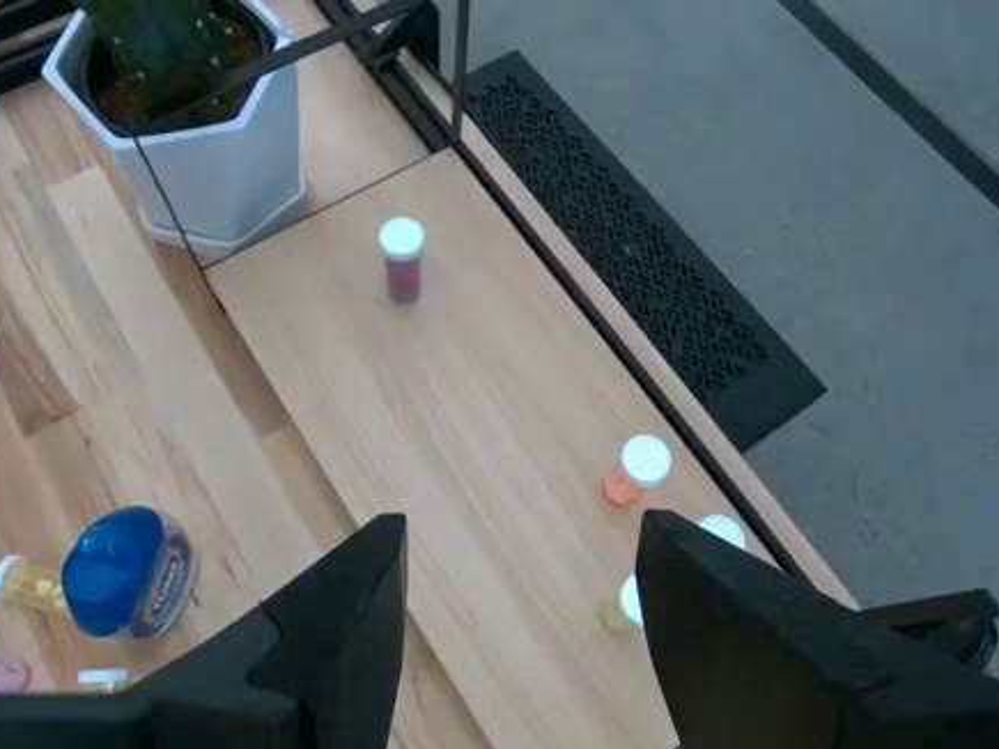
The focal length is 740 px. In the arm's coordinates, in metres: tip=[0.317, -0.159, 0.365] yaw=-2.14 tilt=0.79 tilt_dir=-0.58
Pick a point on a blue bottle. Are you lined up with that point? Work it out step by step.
Blue bottle: at (132, 559)
Where the gripper would land if lowered vertically: (461, 709)
Error right in the image ≈ -0.174 m
Error up in the image ≈ 0.067 m
Image right, in the arm's axes = (cos(yaw), sin(yaw)) = (cos(-2.14), sin(-2.14)) = (-0.539, -0.842)
Image up, in the arm's axes = (-sin(yaw), cos(yaw)) = (0.842, -0.539)
Move = error right * image right + error up * image up = -0.174 * (-0.539, -0.842) + 0.067 * (0.842, -0.539) = (0.150, 0.110) m
Target = tip + move = (0.317, -0.159) + (0.150, 0.110) = (0.467, -0.049) m
Length of the move = sqrt(0.150^2 + 0.110^2) = 0.186 m
Lined up (within 0.02 m)? 0.186 >= 0.02, so no
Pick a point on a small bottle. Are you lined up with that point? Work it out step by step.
Small bottle: at (641, 472)
Where the gripper would land if lowered vertically: (461, 709)
Error right in the image ≈ 0.094 m
Error up in the image ≈ 0.113 m
Image right, in the arm's axes = (cos(yaw), sin(yaw)) = (cos(-2.14), sin(-2.14)) = (-0.539, -0.842)
Image up, in the arm's axes = (-sin(yaw), cos(yaw)) = (0.842, -0.539)
Move = error right * image right + error up * image up = 0.094 * (-0.539, -0.842) + 0.113 * (0.842, -0.539) = (0.044, -0.140) m
Target = tip + move = (0.317, -0.159) + (0.044, -0.140) = (0.361, -0.299) m
Length of the move = sqrt(0.044^2 + (-0.140)^2) = 0.147 m
Lined up (within 0.02 m)? 0.147 >= 0.02, so no
